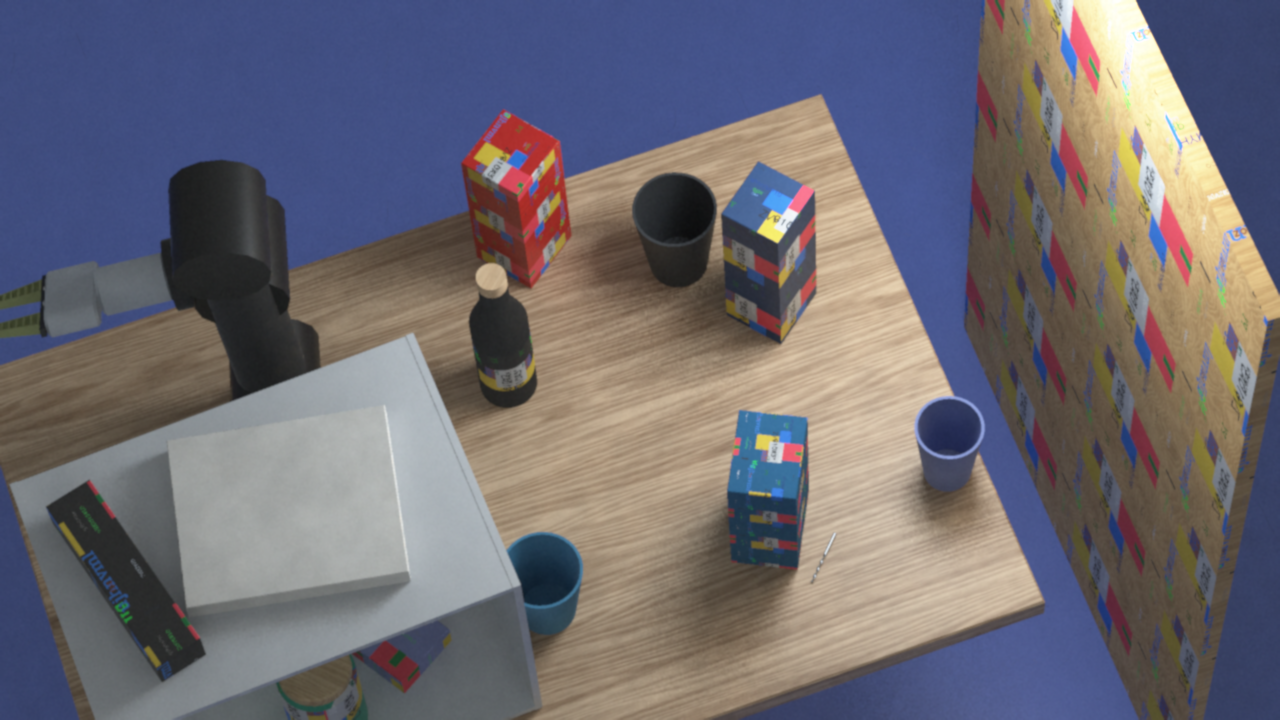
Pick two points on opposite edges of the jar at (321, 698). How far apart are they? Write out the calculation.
Actual span ≈ 7.6 cm
Opposite edges: (285, 711), (360, 686)
Apparent span = √((360 − 285)² + (711 − 686)²) = 79 px
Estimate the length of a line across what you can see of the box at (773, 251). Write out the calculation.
Actual span ≈ 9.9 cm
Opposite edges: (723, 253), (815, 251)
Apparent span = √((815 − 723)² + (253 − 251)²) = 92 px
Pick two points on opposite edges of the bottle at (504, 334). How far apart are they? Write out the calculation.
Actual span ≈ 5.8 cm
Opposite edges: (472, 340), (529, 330)
Apparent span = √((529 − 472)² + (340 − 330)²) = 58 px
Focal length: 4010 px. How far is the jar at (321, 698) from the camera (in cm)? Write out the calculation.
Distance from the camera = focal length × actual span / apparent span = 4010 × 7.6 / 79 = 385.8 cm
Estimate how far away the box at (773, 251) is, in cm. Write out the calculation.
Distance from the camera = focal length × actual span / apparent span = 4010 × 9.9 / 92 = 431.5 cm
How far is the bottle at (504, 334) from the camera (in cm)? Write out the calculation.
Distance from the camera = focal length × actual span / apparent span = 4010 × 5.8 / 58 = 401.0 cm
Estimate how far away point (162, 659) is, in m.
3.659
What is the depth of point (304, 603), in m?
3.721
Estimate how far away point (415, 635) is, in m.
3.987
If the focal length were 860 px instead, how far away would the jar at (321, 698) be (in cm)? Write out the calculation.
Distance from the camera = focal length × actual span / apparent span = 860 × 7.6 / 79 = 82.7 cm
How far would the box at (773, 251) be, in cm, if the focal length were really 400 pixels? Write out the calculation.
Distance from the camera = focal length × actual span / apparent span = 400 × 9.9 / 92 = 43.0 cm
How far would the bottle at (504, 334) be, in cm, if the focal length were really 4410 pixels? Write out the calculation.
Distance from the camera = focal length × actual span / apparent span = 4410 × 5.8 / 58 = 441.0 cm
